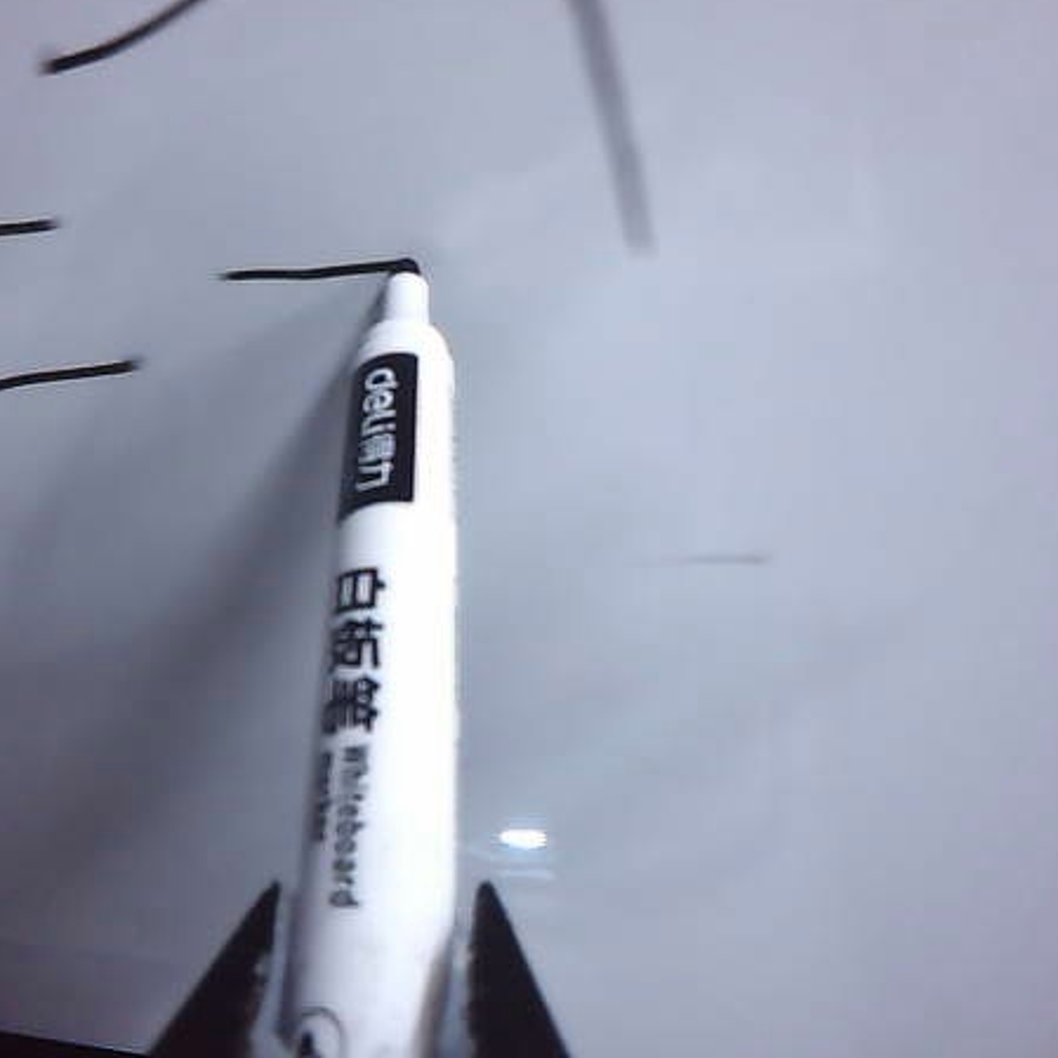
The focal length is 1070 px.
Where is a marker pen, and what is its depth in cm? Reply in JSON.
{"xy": [373, 906], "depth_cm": 9.2}
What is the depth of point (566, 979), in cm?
30.8
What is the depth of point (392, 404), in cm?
14.2
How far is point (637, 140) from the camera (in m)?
0.158
